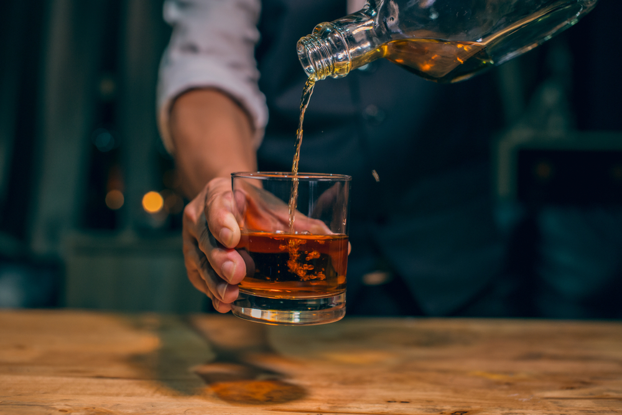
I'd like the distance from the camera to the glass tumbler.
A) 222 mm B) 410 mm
B
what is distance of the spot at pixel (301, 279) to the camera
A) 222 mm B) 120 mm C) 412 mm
C
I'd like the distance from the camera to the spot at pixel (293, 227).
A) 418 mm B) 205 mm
A
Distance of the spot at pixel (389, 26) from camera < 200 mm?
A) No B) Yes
A
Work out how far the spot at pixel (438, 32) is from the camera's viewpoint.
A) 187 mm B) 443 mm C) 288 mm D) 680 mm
B
